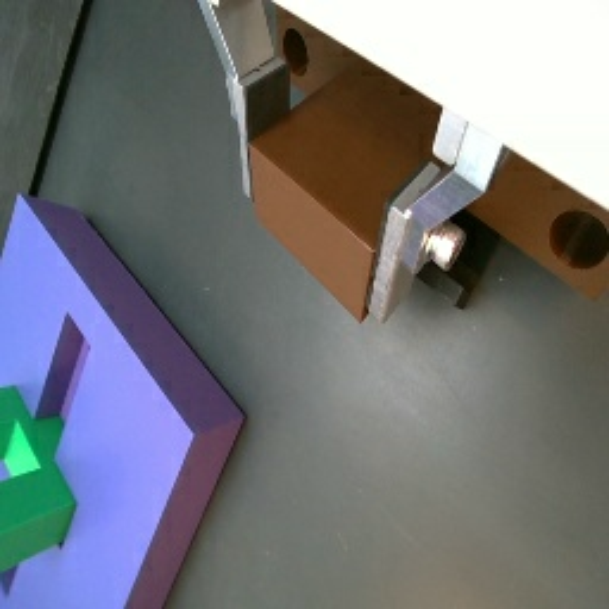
Query: For this image, is the surface at (286, 291) less than 35 cm away from the camera? Write 1 for yes and 0 for no.
Result: 1
Query: For this image, is the surface at (308, 327) less than 38 cm away from the camera? Write 1 for yes and 0 for no.
Result: 1
Query: For this image, is the surface at (438, 329) less than 50 cm away from the camera? Write 1 for yes and 0 for no.
Result: 1
Query: For this image, is the surface at (129, 184) less than 20 cm away from the camera? Write 1 for yes and 0 for no.
Result: 0
Query: For this image, is the surface at (146, 496) less than 10 cm away from the camera? Write 1 for yes and 0 for no.
Result: 0
Query: For this image, is the surface at (510, 315) less than 35 cm away from the camera? Write 1 for yes and 0 for no.
Result: 1
Query: For this image, determine the depth of the surface at (60, 329).
Result: roughly 27.0 cm
Query: How distant is the surface at (308, 327) from the surface at (510, 315)?
Result: roughly 11.3 cm
